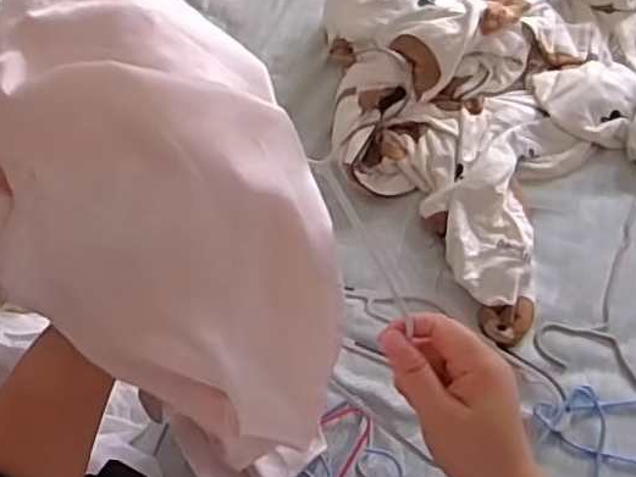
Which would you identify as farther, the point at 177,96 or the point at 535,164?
the point at 535,164

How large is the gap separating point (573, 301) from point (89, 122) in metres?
0.92

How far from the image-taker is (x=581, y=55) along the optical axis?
1275 mm

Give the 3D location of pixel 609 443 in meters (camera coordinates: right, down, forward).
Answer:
(0.361, 0.256, 0.990)

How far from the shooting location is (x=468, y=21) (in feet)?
3.72

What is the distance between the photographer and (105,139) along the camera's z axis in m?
0.32

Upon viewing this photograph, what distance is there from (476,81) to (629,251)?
0.34 metres

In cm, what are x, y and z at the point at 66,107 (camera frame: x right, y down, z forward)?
(-11.6, -6.0, 31.8)

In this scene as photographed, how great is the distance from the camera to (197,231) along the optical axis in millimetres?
319

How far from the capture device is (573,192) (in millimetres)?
1186

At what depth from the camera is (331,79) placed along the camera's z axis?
1.25m

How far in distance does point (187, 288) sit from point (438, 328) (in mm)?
209

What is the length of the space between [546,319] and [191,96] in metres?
0.87

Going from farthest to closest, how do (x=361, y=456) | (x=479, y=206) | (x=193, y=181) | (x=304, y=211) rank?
(x=479, y=206) → (x=361, y=456) → (x=304, y=211) → (x=193, y=181)

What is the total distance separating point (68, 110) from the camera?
318mm

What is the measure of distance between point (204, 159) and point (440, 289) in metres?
0.79

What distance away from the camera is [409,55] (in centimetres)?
114.6

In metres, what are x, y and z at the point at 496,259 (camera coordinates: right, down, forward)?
(0.245, 0.027, 1.067)

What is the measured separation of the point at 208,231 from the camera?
321mm

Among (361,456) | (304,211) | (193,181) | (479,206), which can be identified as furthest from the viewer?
(479,206)

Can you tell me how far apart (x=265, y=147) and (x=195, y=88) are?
48 mm

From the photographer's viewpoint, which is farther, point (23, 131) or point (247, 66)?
point (247, 66)

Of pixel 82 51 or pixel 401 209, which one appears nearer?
pixel 82 51
